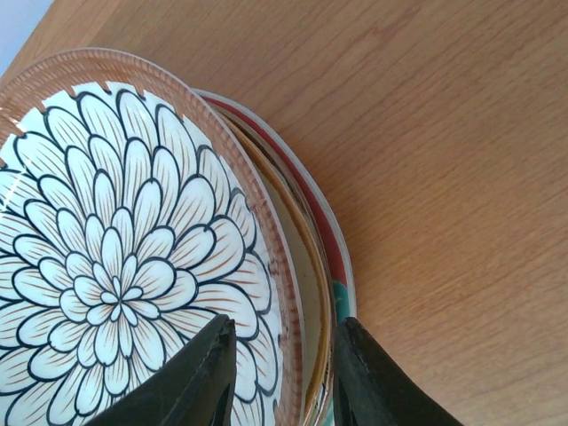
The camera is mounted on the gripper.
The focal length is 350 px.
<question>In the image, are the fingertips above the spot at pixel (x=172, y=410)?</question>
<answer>yes</answer>
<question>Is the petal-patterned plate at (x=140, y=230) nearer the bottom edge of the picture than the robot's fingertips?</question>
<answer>no</answer>
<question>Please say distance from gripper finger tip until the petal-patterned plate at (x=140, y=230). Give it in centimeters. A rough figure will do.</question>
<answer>9</answer>
